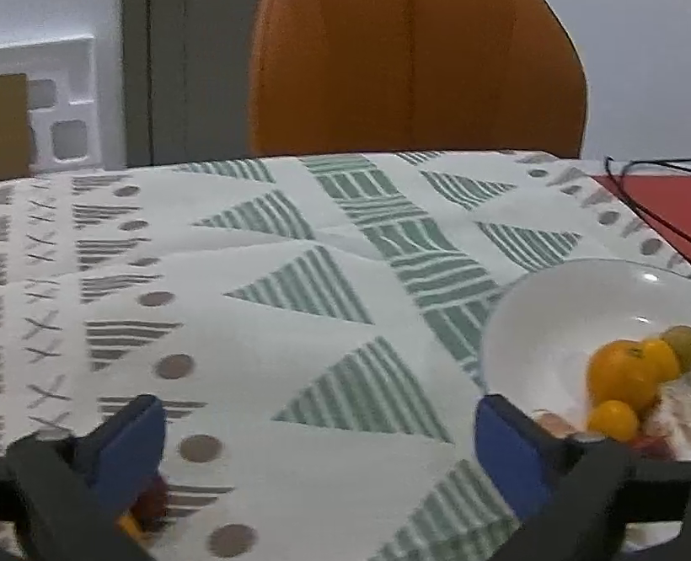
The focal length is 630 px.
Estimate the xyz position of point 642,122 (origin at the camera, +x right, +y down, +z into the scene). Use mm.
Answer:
(557, -289, 1051)

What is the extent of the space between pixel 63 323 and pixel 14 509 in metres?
0.233

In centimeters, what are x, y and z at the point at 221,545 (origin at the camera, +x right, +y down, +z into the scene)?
(-4.6, 10.1, 22.0)

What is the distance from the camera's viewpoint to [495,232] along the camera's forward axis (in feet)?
1.394

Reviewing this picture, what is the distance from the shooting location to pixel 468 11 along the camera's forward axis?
753 mm

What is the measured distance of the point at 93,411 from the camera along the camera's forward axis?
0.854 feet

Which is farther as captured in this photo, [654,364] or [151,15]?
[151,15]

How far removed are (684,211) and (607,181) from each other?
80 millimetres

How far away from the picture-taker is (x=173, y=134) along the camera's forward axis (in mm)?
1641

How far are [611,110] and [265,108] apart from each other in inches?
31.62

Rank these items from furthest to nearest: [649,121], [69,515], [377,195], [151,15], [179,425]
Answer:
[151,15] > [649,121] > [377,195] > [179,425] > [69,515]

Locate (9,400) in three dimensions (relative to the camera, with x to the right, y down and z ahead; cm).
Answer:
(-15.4, 5.7, 25.6)

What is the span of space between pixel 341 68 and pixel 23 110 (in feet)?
3.656

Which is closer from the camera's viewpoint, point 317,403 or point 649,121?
point 317,403

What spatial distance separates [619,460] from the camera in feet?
0.302

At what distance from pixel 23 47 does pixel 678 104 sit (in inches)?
58.07

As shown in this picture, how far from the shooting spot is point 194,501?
0.767 feet

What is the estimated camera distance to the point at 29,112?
1438 millimetres

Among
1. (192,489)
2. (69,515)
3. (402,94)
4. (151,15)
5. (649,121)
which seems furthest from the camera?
(151,15)

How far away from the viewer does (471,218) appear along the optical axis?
43.3 cm

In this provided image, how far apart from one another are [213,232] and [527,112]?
1.828 feet

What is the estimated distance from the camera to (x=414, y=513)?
0.240 metres

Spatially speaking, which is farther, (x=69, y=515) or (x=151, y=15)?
(x=151, y=15)
